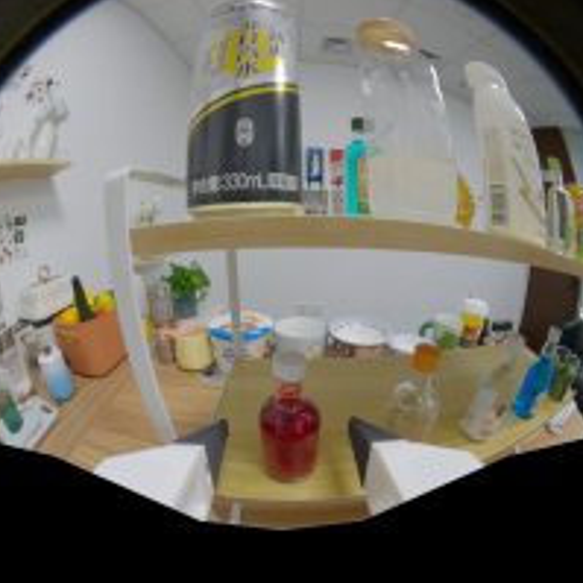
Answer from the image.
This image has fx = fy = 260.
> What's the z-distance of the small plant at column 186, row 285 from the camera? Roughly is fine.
In this image, the depth of the small plant at column 186, row 285 is roughly 1.25 m.
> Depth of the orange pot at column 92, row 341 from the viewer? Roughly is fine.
Seen from the camera, the orange pot at column 92, row 341 lies at a depth of 0.44 m.
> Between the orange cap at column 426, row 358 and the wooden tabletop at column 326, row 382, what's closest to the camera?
Out of the orange cap at column 426, row 358 and the wooden tabletop at column 326, row 382, closest to the camera is the orange cap.
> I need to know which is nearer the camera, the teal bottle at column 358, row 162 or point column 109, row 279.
For the teal bottle at column 358, row 162 versus point column 109, row 279, closer to the camera is the teal bottle at column 358, row 162.
